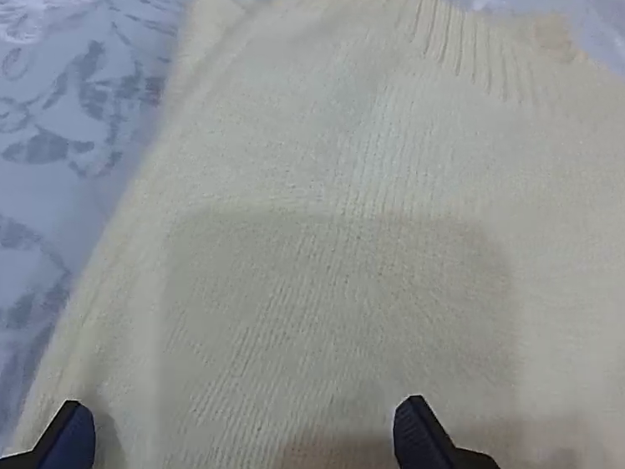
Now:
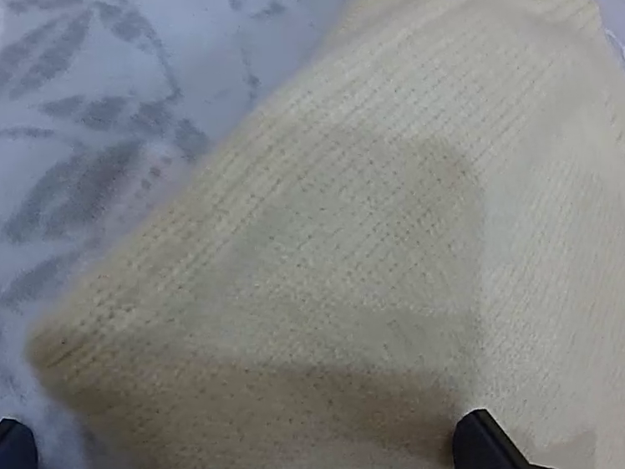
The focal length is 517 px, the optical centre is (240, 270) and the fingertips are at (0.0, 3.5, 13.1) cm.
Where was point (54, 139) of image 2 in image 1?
out of view
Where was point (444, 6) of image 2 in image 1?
[211, 81]
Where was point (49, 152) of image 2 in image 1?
out of view
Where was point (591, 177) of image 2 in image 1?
[434, 129]
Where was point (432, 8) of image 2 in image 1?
[201, 90]
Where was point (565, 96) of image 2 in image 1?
[367, 76]
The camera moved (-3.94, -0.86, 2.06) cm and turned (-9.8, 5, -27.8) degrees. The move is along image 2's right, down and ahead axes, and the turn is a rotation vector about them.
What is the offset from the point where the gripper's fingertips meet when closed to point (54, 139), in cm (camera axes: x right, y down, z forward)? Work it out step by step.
Same point in image 1: out of view, so can't triangulate
Depth by eye ≈ 11.6 cm
Right of the camera ≈ -4.5 cm
Down from the camera ≈ -3.2 cm
Offset = (right, down, depth) − fingertips = (-4.5, -3.2, 11.6) − (0.0, 3.5, 13.1) = (-4.5, -6.7, -1.5) cm
Is that point where the fingertips would close? no
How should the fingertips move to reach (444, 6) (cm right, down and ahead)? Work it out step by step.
Same point in image 1: (211, 81)
Lens distortion: too large to triangulate
Depth by eye ≈ 11.8 cm
Right of the camera ≈ 5.5 cm
Down from the camera ≈ -7.1 cm
Offset = (right, down, depth) − fingertips = (5.5, -7.1, 11.8) − (0.0, 3.5, 13.1) = (5.5, -10.6, -1.3) cm
Is that point where the fingertips would close? no
